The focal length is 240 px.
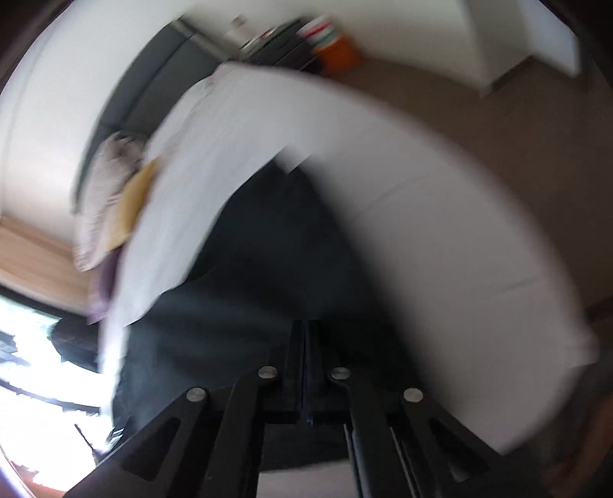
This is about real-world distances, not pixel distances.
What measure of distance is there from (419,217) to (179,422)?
133 millimetres

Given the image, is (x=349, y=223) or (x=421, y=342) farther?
(x=349, y=223)

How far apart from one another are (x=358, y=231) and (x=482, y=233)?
6.8 cm

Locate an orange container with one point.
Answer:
[337,53]

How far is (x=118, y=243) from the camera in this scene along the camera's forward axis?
86.4 centimetres

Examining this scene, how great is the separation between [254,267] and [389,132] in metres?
0.132

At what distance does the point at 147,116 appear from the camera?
1.179 metres

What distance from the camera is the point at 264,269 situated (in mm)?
147

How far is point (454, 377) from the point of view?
0.075 m

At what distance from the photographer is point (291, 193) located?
6.19 inches

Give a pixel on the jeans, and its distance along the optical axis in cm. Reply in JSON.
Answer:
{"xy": [267, 245], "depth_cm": 15.2}

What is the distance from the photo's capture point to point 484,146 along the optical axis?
1.659 ft

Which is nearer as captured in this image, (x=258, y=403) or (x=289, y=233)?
(x=258, y=403)

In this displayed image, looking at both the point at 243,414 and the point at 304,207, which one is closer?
the point at 243,414

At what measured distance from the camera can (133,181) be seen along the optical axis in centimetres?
82.6

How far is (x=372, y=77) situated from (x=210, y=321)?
53.36 inches

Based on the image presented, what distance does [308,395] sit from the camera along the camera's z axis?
2.58 inches

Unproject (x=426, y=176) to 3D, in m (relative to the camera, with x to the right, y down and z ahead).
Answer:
(0.067, -0.050, 0.111)

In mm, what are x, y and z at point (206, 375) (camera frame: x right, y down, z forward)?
(-75, 82, 151)
